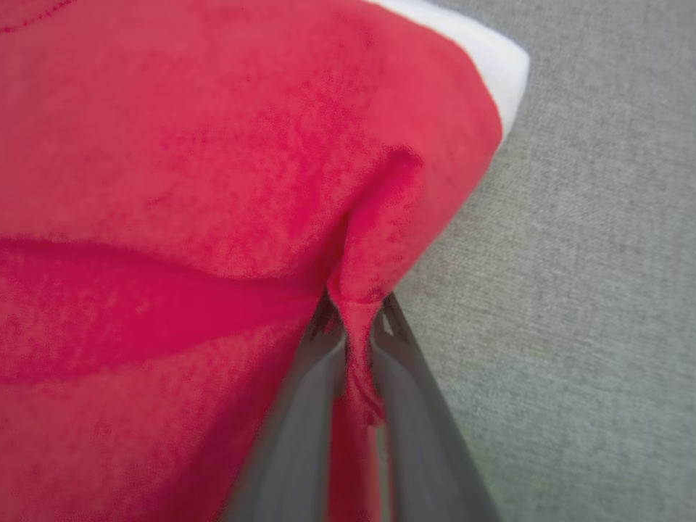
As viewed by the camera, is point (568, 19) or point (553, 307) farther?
point (568, 19)

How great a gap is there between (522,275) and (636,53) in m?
0.101

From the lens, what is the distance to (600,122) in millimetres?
118

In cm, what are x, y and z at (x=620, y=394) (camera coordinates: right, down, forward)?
(7.5, 3.7, 9.7)

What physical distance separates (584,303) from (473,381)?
0.131 ft

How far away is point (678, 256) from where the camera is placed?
0.351 feet

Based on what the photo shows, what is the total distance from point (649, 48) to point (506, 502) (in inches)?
6.45

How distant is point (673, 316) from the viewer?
0.102 metres

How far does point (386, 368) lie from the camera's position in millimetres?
74

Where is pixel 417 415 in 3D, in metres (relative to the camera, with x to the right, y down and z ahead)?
(0.012, 0.027, 0.062)

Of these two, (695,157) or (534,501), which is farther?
(695,157)

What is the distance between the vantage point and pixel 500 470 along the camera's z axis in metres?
0.093

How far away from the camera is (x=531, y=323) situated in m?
0.101

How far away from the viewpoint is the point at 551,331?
10.1 cm

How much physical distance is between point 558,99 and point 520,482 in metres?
0.119

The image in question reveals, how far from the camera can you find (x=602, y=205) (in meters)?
0.110

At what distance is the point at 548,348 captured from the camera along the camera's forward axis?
10.0 cm

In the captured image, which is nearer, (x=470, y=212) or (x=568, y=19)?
(x=470, y=212)

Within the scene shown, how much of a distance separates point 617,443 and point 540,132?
9.4 cm

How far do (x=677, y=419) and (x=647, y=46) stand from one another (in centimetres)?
13.0

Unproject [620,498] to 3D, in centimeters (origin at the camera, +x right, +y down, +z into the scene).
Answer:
(7.2, 6.3, 9.2)
